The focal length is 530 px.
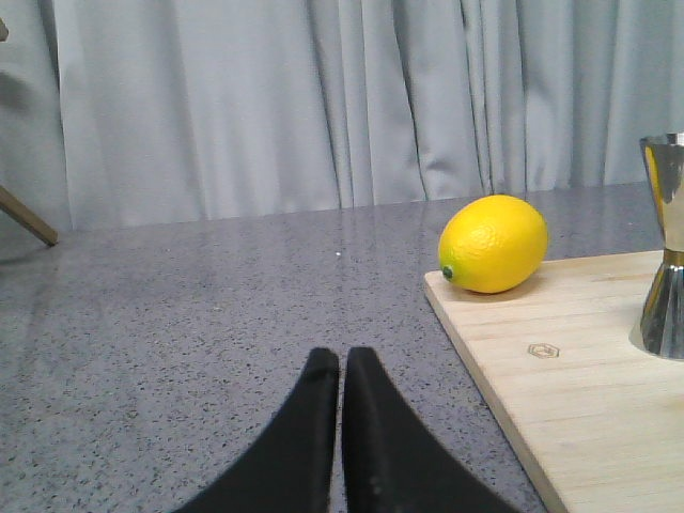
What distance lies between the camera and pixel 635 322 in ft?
1.060

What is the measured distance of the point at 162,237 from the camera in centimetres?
66.7

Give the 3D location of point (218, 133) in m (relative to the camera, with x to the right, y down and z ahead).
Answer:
(-0.167, -0.137, 0.711)

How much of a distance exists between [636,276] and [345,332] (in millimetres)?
221

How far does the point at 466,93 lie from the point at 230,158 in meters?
0.329

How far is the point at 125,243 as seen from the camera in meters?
0.658

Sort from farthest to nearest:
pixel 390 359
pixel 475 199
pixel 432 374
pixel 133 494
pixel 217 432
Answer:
pixel 475 199 → pixel 390 359 → pixel 432 374 → pixel 217 432 → pixel 133 494

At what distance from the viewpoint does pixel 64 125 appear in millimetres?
684

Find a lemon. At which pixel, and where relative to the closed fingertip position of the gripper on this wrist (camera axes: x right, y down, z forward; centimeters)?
(492, 242), offset (10.1, -2.8, 23.9)

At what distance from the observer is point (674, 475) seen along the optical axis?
0.681ft

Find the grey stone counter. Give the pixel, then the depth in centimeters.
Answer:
(193, 322), 42.2 centimeters

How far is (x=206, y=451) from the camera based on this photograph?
0.270 m

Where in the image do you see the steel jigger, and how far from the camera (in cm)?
[668,258], 28.6 cm

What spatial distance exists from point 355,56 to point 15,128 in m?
0.446

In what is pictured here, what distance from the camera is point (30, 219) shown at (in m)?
0.619

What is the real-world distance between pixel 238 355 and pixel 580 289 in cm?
24.7

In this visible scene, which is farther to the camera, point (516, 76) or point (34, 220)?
point (516, 76)

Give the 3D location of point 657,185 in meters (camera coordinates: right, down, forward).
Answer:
(0.162, -0.025, 0.274)

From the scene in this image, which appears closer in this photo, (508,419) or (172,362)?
(508,419)

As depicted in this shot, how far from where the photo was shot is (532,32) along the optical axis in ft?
2.324
